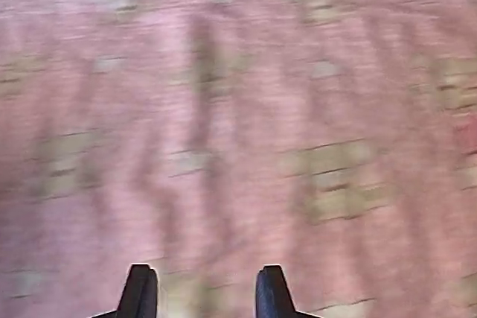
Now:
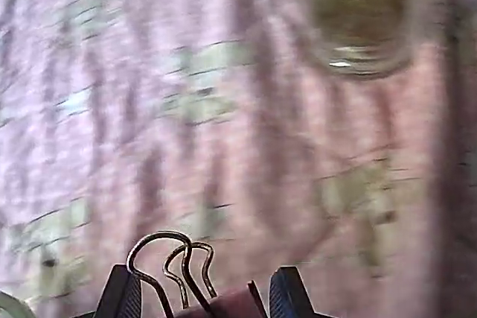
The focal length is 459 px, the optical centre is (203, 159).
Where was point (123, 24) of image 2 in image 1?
[390, 211]
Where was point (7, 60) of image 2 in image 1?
[219, 207]
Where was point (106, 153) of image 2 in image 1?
out of view
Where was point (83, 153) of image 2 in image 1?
out of view
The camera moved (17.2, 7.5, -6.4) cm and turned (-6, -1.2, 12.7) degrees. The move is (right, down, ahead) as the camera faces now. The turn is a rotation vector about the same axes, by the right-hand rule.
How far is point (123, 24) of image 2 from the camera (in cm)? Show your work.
Match in image 1: (390, 211)
Lens distortion: too large to triangulate
Depth ~ 31.3 cm
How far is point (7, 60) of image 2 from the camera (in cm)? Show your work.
Match in image 1: (219, 207)
Lens distortion: too large to triangulate
Depth ~ 33.4 cm
